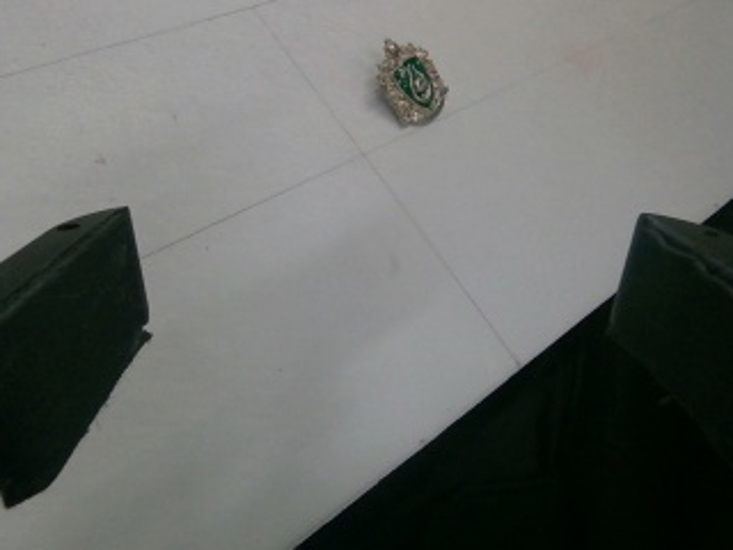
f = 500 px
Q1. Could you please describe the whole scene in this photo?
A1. A small ornate piece, with a green centre, a silvery design and a sparkly border, lies on a pale surface marked with thin lines. Two dark gripper fingers reach in from the left and right edges. The lower right corner of the view is very dark.

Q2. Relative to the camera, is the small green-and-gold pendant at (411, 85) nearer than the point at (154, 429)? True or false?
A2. False.

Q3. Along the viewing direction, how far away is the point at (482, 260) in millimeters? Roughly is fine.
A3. Estimated at 209 mm.

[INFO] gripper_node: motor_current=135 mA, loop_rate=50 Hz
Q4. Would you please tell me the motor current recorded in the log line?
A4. 135 mA

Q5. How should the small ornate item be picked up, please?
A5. Gently, by its outer edges.

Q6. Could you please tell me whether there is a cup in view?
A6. No, there isn't.

